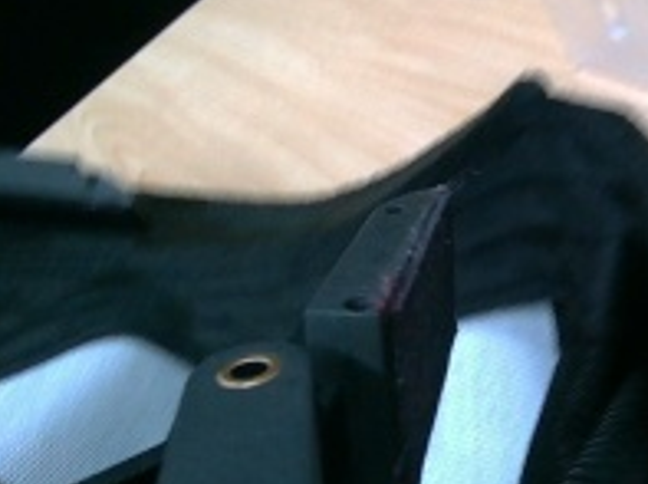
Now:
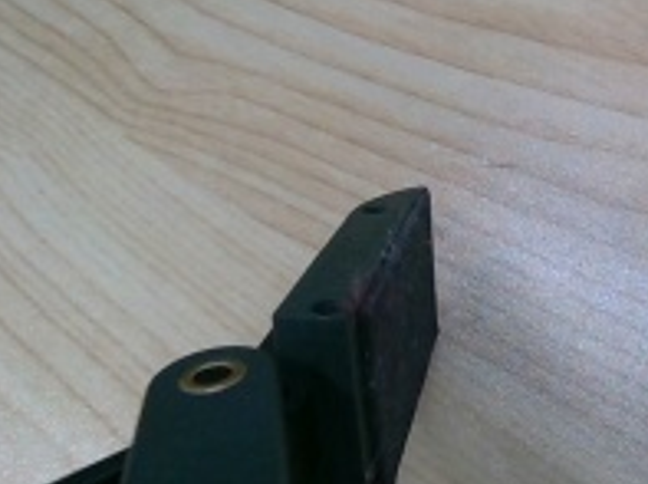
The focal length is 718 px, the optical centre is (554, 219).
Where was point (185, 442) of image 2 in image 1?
on the gripper
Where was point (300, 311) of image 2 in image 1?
on the gripper
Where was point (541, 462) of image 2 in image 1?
out of view
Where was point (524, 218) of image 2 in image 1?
out of view
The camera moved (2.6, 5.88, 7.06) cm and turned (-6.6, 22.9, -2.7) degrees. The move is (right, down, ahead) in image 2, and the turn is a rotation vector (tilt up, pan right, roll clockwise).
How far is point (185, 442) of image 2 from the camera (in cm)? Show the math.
Same point in image 1: it moves with the camera, so can't triangulate
Depth by eye ≈ 5.5 cm
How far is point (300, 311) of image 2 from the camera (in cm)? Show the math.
Same point in image 1: it moves with the camera, so can't triangulate
Depth by eye ≈ 6.5 cm
